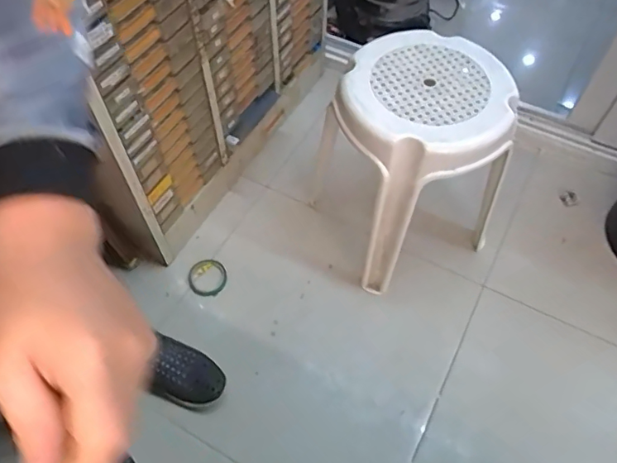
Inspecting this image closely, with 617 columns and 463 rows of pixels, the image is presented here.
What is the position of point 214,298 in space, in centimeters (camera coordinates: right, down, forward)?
(-21.4, 15.1, 113.0)

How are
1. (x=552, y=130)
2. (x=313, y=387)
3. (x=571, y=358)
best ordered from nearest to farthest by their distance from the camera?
(x=313, y=387) → (x=571, y=358) → (x=552, y=130)

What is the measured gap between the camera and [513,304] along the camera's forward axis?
1.15 meters

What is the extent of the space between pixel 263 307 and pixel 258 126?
0.43 m

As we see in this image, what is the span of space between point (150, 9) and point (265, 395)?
0.76 meters

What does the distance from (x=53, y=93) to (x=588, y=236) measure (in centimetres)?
127.2

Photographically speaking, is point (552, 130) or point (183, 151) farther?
point (552, 130)

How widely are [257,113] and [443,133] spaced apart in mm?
574

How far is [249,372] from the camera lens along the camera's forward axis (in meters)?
1.06

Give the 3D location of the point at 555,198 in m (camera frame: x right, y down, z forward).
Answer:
(0.650, -0.088, 1.307)

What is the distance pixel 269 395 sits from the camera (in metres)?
1.03

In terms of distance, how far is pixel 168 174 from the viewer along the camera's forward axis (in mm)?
1037

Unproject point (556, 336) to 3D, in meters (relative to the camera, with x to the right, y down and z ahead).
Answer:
(0.568, 0.242, 1.138)

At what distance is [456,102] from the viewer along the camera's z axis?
0.86 m

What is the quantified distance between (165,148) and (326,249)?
44.7 centimetres

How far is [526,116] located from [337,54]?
579 mm

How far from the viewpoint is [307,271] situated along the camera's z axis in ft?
3.90

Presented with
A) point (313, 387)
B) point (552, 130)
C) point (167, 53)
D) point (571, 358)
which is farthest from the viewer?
point (552, 130)

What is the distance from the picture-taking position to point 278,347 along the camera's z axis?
3.545ft

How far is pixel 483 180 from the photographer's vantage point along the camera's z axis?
47.86 inches

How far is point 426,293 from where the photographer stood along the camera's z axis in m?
1.17

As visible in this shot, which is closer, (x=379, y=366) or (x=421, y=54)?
(x=421, y=54)

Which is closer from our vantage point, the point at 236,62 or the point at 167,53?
the point at 167,53
